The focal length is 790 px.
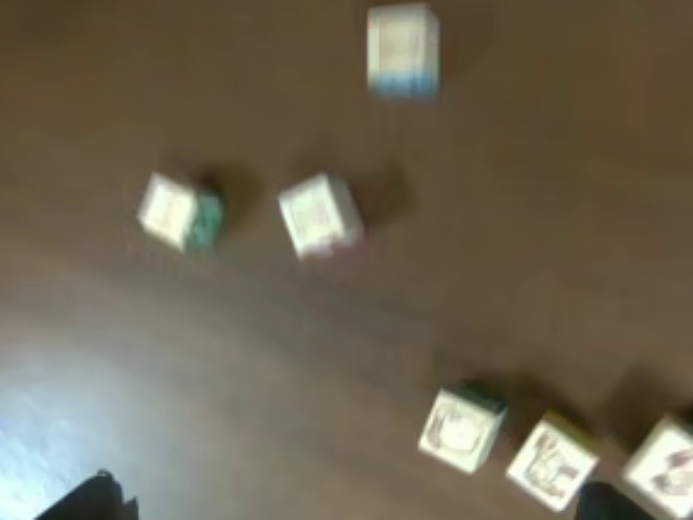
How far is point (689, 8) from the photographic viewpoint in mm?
372

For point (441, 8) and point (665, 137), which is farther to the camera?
point (441, 8)

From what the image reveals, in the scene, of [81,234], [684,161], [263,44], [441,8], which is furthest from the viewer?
[81,234]

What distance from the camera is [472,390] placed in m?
0.406

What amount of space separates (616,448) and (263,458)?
192mm

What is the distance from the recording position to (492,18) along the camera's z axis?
1.338ft

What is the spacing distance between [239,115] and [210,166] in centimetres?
3.5

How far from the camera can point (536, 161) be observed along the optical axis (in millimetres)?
398

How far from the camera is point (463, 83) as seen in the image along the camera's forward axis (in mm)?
413

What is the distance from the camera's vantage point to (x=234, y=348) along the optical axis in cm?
46.2

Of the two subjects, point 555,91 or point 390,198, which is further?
point 390,198

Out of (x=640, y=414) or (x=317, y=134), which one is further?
(x=317, y=134)

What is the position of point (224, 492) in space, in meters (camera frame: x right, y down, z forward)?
(-0.071, 0.135, 0.463)

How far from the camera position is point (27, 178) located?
0.522 m

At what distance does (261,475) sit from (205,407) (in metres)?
0.052

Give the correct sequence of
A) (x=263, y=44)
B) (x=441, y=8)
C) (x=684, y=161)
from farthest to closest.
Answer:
(x=263, y=44), (x=441, y=8), (x=684, y=161)

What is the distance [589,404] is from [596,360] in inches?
0.86

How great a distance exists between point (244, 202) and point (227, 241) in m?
0.025

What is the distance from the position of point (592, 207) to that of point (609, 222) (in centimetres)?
1.1

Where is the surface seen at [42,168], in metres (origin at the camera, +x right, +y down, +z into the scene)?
(-0.200, -0.060, 0.517)

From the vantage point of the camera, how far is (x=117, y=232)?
0.494 m

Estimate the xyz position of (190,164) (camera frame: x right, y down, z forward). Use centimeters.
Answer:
(-9.4, -5.8, 47.4)

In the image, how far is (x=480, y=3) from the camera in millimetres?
410
